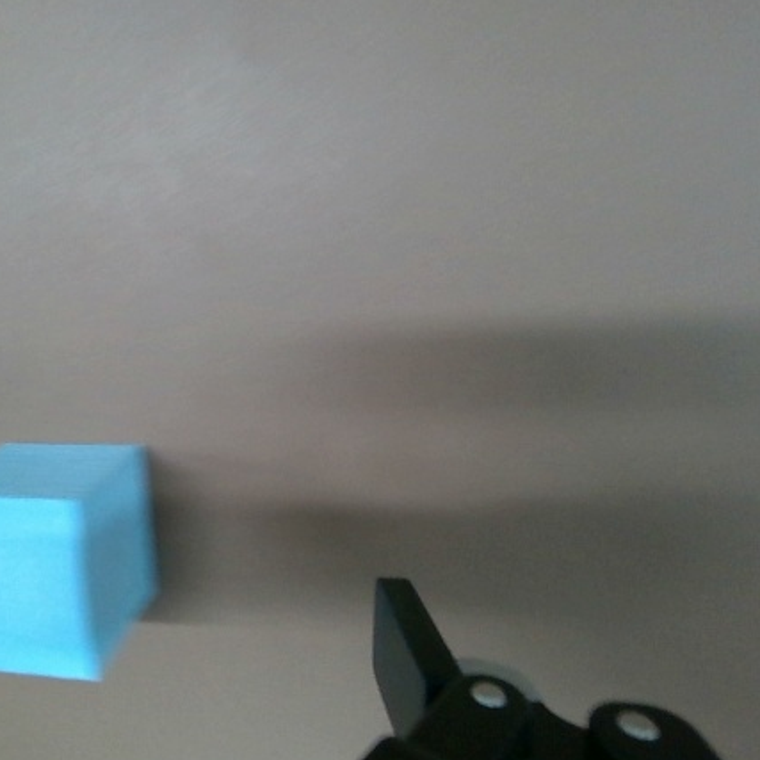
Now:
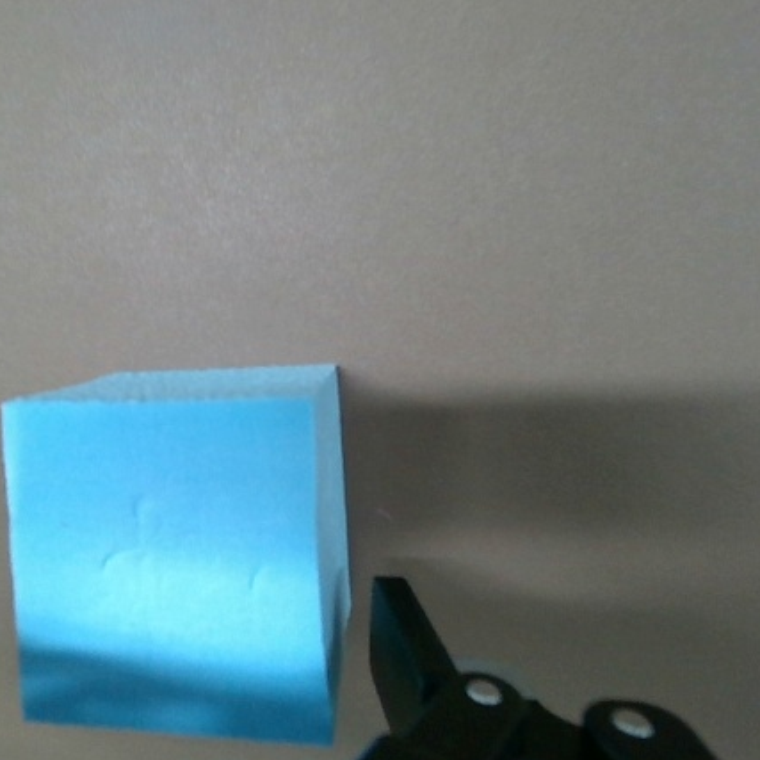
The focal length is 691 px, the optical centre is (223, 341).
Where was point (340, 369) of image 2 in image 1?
[148, 447]
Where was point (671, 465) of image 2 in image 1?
[339, 515]
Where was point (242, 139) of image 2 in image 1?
[79, 300]
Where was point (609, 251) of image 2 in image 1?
[302, 385]
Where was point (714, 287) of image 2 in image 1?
[362, 410]
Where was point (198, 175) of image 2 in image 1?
[52, 322]
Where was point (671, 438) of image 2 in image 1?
[338, 499]
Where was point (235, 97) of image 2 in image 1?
[74, 272]
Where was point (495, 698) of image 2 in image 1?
on the gripper
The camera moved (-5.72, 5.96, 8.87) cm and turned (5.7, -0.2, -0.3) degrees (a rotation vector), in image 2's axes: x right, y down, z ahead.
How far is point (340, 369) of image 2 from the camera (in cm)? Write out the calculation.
Match in image 1: (148, 447)
Lens distortion: small
With the camera's turn undone = (148, 447) rotated by (-5.7, 0.2, 0.3) degrees = (148, 518)
Disparity in x = 148 - 340 = -192 px
Pixels from centre = 148 - 223 = -75 px
Depth = (focal length × move right - pixels from centre × move ahead) / disparity = (691 × (-5.72) - (-75) × 8.87) / (-192) = (-3952.52 - (-665.25)) / (-192) = -3287.27 / (-192) = 17.1 cm
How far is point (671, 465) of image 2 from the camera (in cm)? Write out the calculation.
Match in image 1: (339, 515)
Lens distortion: small
With the camera's turn undone = (339, 515) rotated by (-5.7, 0.2, 0.3) degrees = (344, 591)
Disparity in x = 344 - 671 = -327 px
Pixels from centre = 344 - 223 = 121 px
Depth = (focal length × move right - pixels from centre × move ahead) / disparity = (691 × (-5.72) - 121 × 8.87) / (-327) = (-3952.52 - 1073.27) / (-327) = -5025.79 / (-327) = 15.4 cm
